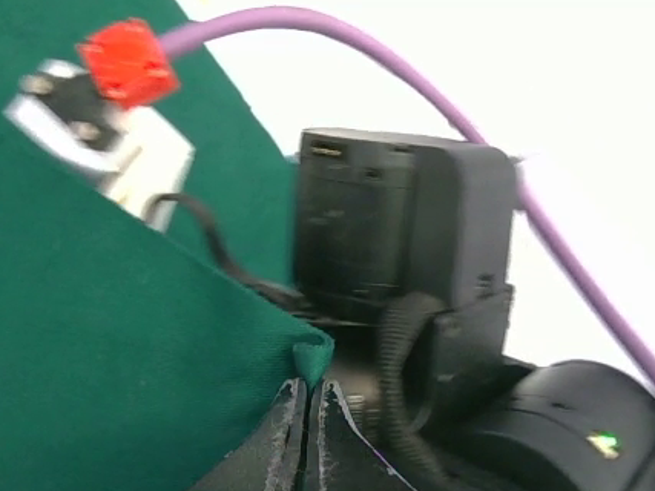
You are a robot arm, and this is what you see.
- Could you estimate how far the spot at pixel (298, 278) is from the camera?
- 0.183 m
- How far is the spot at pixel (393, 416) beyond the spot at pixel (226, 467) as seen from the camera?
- 0.061 m
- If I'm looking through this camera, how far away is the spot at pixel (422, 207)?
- 0.164 m
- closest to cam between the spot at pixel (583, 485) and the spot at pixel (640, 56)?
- the spot at pixel (583, 485)
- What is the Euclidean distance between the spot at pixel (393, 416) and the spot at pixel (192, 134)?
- 0.275 m
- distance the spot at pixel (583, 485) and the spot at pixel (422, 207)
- 0.080 m
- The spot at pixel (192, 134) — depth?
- 0.382 m
